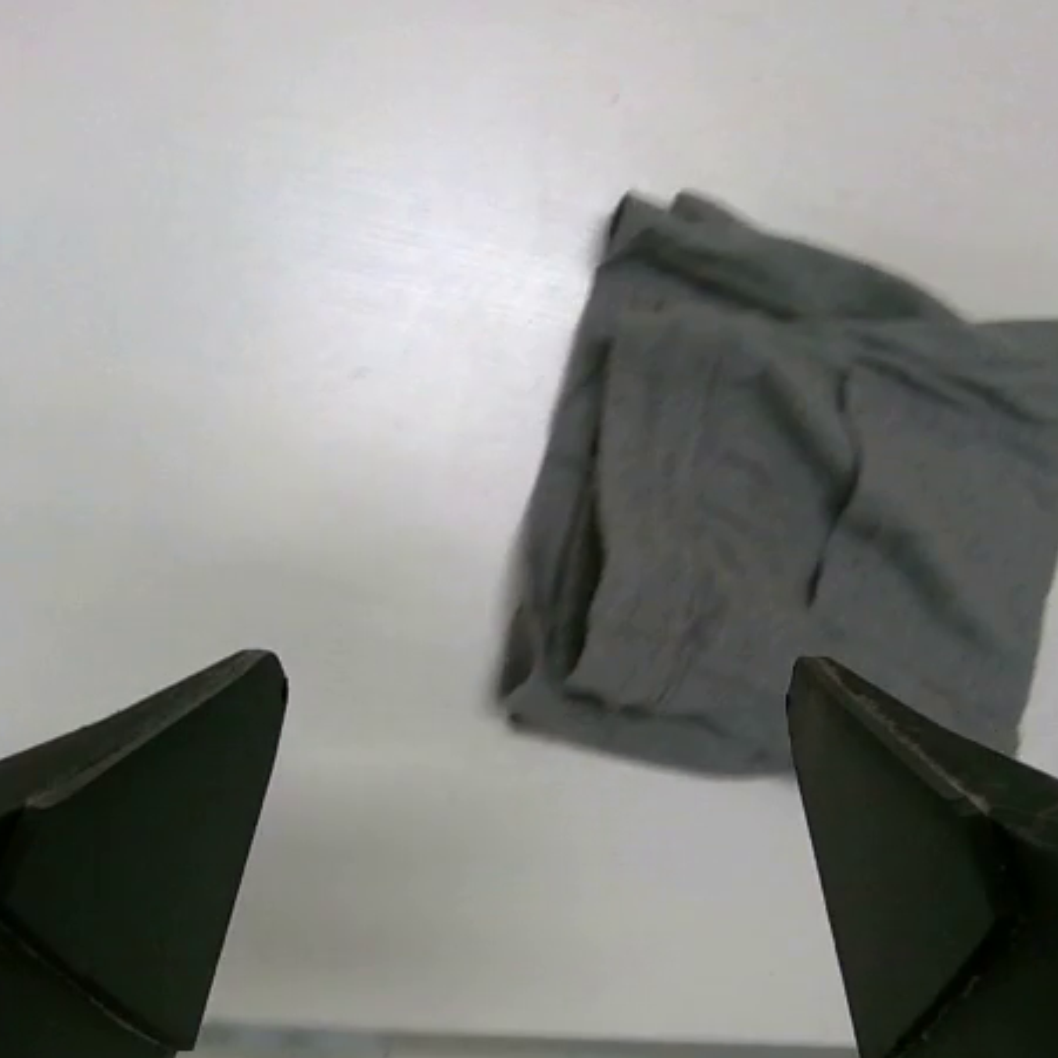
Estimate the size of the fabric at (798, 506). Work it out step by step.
Real size ~ 25.1 cm
Edge pixels: (740, 773), (853, 262)
Apparent size = sqrt((853 - 740)**2 + (773 - 262)**2) = 523 px
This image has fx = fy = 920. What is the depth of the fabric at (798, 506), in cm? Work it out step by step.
Depth = focal length * real size / apparent size = 920 * 25.1 / 523 = 44.2 cm
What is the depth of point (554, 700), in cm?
42.2
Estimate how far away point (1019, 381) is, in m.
0.451
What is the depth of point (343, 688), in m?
0.407
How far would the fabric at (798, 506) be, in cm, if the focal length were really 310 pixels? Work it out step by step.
Depth = focal length * real size / apparent size = 310 * 25.1 / 523 = 14.9 cm
